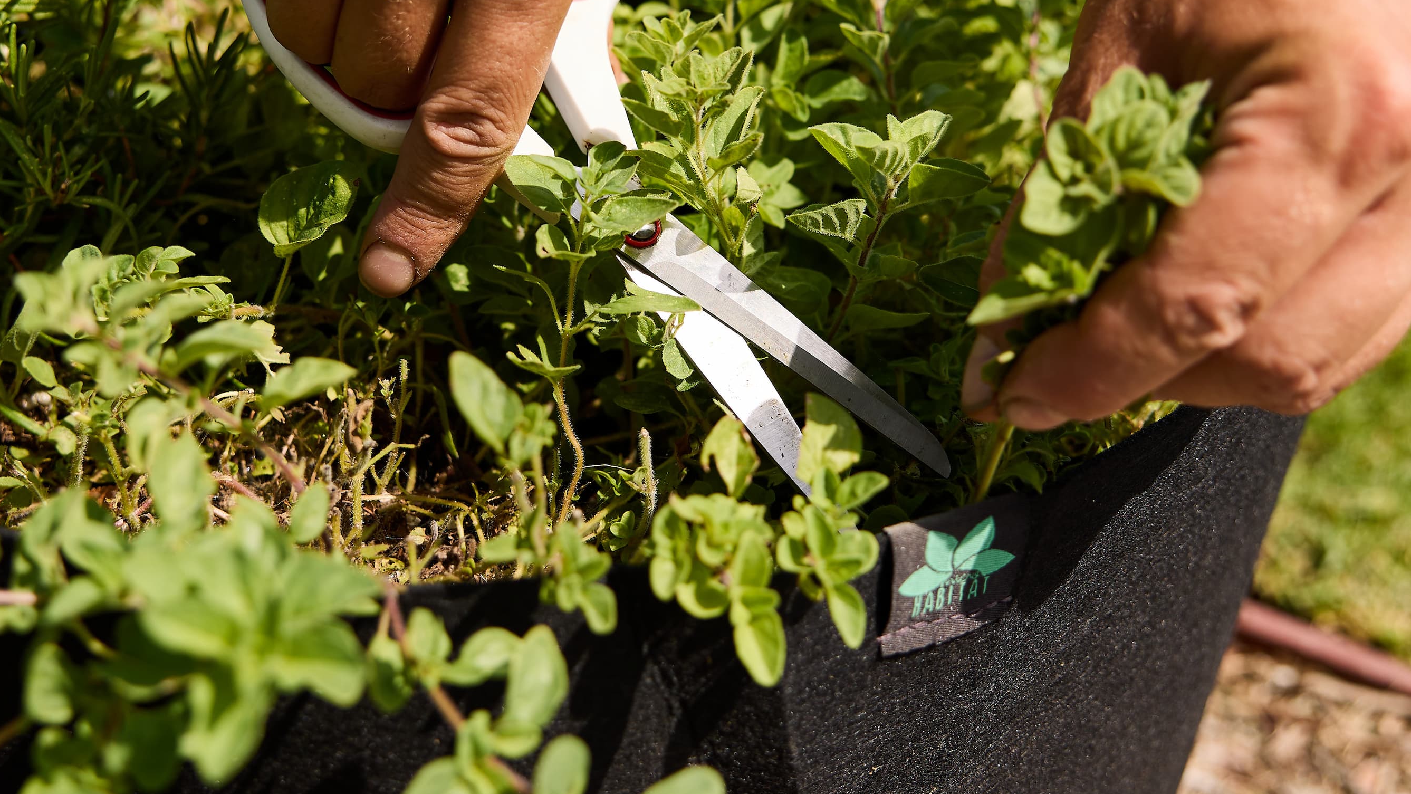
Prompt: What is the length of the cloth label tag at its widest or tallest, whichever is longer?
Response: 43 mm

Prompt: Depth of the cloth label tag from the viewer?
Response: 387 mm

Prompt: Determine the length of the scissors blade at (781, 337).
Response: 85 mm

